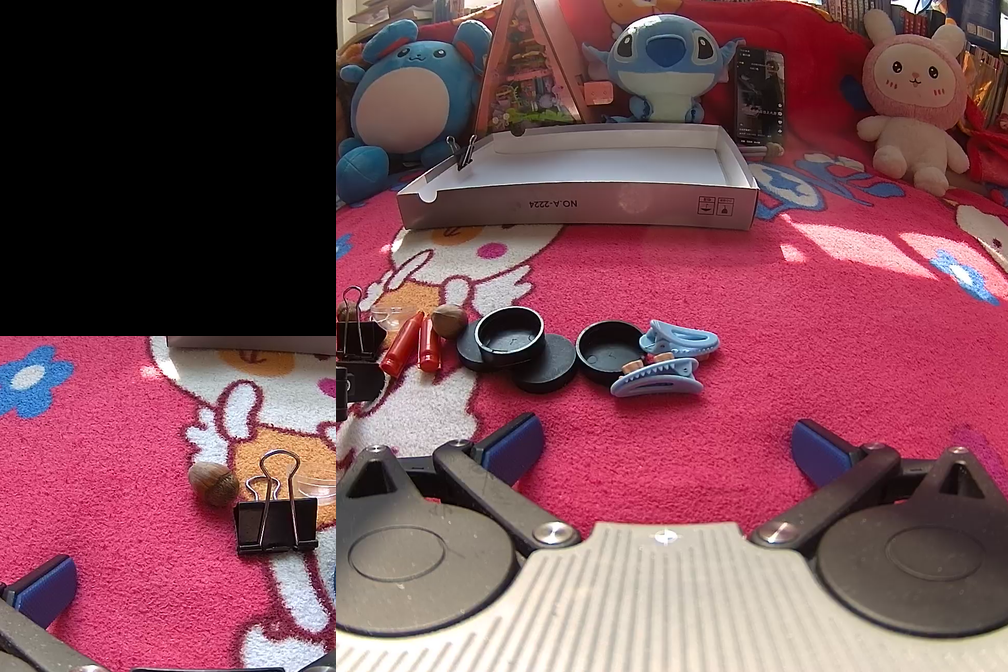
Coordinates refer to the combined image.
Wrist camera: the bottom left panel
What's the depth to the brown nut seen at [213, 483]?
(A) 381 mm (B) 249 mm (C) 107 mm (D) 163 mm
(D) 163 mm
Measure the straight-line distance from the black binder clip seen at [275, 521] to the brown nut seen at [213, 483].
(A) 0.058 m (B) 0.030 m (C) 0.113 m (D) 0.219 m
(B) 0.030 m
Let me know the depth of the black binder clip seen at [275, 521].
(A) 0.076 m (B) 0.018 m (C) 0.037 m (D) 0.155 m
(D) 0.155 m
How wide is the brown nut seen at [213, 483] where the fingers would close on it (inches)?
0.9 in.
